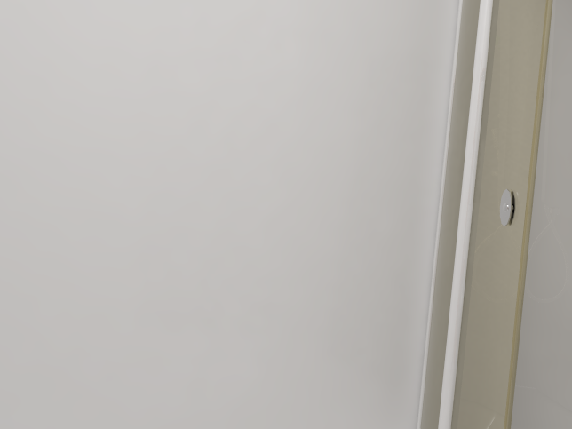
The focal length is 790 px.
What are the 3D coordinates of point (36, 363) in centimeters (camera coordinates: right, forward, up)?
(-84, 269, -50)

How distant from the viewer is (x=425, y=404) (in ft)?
9.05

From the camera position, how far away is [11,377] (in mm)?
2681

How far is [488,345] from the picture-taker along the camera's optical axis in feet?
7.82

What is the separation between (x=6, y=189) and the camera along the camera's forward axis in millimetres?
2630

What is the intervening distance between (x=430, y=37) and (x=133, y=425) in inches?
67.4

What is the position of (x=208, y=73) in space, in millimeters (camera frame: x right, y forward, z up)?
(-269, 2697, 489)

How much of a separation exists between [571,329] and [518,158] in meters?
0.93

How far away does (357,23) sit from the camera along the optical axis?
9.06 feet

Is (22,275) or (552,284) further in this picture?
(552,284)

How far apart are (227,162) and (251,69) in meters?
0.34

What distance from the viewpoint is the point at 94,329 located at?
2.71 m

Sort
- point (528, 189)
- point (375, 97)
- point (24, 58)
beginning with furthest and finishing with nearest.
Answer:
point (375, 97) > point (24, 58) > point (528, 189)

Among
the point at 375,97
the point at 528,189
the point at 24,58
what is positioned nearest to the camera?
the point at 528,189

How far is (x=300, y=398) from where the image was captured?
283cm

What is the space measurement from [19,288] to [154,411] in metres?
0.63

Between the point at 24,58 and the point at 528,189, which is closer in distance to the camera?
the point at 528,189

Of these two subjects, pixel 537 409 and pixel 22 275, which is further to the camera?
pixel 537 409

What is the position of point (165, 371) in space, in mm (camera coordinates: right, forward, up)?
(-416, 2755, -541)

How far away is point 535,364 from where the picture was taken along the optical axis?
115 inches

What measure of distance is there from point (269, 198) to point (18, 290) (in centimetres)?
91

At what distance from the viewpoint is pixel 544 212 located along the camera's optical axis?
2887 mm

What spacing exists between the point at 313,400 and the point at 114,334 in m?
0.74
